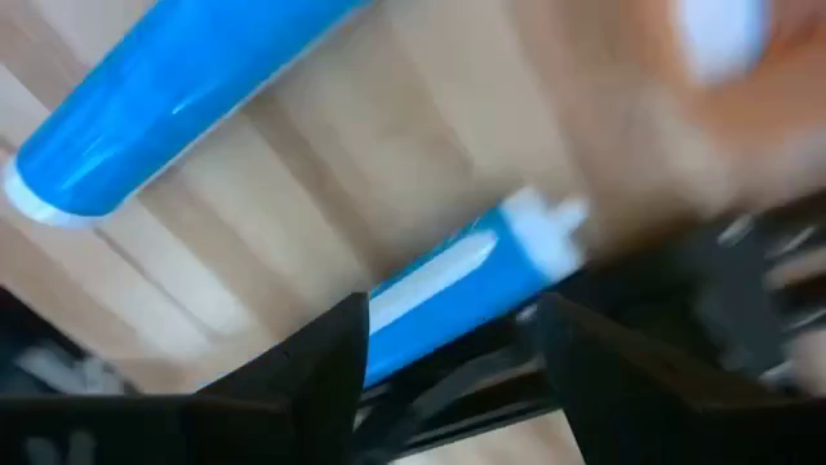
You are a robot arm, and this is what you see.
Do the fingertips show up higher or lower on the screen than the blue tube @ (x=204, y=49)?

Lower

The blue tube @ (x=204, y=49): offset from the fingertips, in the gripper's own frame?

3.6 inches left, 2.6 inches up and 3.1 inches forward

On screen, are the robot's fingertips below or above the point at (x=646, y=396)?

Above

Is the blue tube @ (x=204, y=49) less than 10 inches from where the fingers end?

Yes

